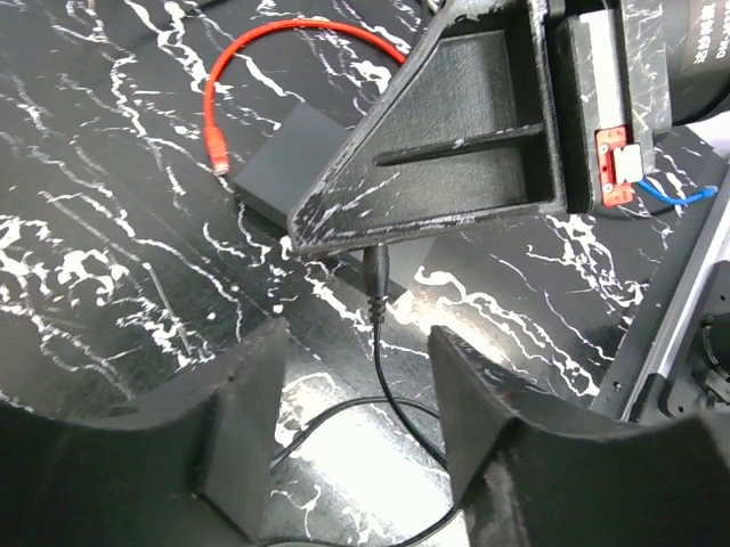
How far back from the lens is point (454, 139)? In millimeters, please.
I'd say 130 mm.
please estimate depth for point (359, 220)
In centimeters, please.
Depth: 13.5 cm.
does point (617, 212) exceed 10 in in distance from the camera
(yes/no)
yes
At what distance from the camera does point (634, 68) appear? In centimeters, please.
About 10.8 cm from the camera.
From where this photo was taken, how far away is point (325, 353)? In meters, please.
Close to 0.338 m.
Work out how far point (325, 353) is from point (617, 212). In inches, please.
I get 13.6 in.
